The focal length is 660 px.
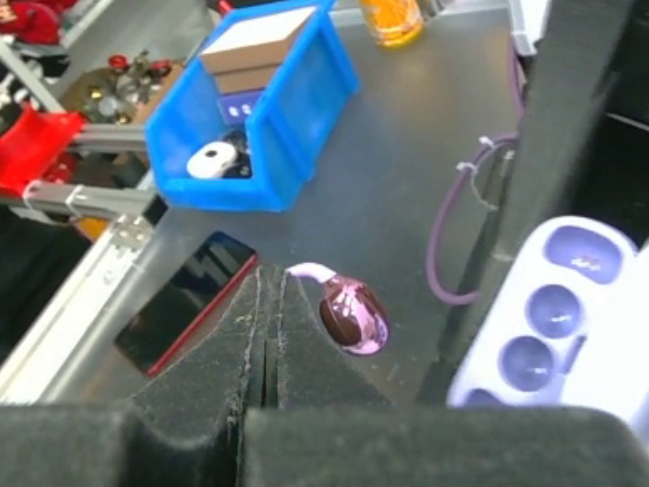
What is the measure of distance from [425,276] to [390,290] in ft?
0.103

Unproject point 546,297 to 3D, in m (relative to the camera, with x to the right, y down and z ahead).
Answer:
(0.055, 0.013, 0.167)

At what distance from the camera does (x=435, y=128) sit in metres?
0.661

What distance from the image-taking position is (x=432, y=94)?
697 mm

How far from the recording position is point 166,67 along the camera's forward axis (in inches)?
87.12

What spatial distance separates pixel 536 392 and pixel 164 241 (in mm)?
614

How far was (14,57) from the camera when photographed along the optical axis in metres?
1.763

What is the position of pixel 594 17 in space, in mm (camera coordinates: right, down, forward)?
(68, -57, 165)

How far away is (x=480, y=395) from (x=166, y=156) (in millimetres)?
581

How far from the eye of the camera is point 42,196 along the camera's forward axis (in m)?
0.866

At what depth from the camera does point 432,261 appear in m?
0.552

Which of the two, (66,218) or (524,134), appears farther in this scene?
(66,218)

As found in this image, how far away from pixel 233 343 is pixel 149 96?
7.029ft

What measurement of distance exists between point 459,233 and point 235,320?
47.1cm

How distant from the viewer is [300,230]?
0.651 meters

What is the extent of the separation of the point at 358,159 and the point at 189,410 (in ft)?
2.024

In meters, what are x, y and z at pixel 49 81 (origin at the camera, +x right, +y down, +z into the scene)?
(-0.822, -0.483, 1.900)

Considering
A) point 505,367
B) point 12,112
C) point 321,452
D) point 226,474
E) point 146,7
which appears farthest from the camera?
point 146,7

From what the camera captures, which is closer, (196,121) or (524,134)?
(524,134)

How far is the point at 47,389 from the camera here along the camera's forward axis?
0.658 m

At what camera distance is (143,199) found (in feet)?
2.492

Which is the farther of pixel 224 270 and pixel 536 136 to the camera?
pixel 224 270

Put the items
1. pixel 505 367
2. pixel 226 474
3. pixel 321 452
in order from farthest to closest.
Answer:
pixel 505 367 > pixel 226 474 > pixel 321 452
